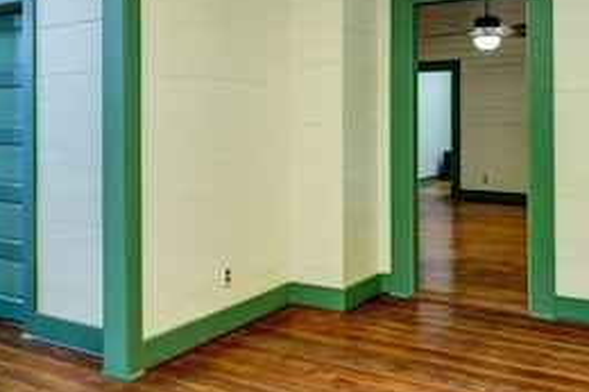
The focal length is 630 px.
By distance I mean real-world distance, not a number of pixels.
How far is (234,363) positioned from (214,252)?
2.08 ft

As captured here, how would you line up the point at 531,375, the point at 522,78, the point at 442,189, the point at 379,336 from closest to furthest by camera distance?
1. the point at 531,375
2. the point at 379,336
3. the point at 522,78
4. the point at 442,189

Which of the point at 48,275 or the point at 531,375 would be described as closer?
the point at 531,375

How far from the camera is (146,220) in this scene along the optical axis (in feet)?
10.5

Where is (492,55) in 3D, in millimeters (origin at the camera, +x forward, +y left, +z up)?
(9403, -3092, 2192)

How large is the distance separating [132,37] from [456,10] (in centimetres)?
719

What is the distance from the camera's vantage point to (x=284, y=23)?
4.07 m

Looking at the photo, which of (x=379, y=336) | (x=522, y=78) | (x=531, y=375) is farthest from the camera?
(x=522, y=78)

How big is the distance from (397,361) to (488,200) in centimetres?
664

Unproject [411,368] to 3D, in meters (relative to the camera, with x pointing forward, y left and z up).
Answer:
(3.20, -0.60, -0.85)

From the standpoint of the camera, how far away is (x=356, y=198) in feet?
13.8

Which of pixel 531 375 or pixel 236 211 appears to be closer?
pixel 531 375

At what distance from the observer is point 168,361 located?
335cm

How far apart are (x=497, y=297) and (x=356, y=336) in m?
1.22

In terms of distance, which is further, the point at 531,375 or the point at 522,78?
the point at 522,78

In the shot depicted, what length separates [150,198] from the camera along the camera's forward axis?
321 centimetres

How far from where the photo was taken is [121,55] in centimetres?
298

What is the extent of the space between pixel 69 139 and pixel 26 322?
109 centimetres

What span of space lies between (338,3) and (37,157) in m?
2.02

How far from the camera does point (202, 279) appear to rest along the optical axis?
3.56 meters

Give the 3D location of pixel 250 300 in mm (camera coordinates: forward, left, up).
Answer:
(3915, 252, -616)

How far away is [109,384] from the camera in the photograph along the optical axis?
3.12 m

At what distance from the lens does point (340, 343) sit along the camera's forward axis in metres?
3.57
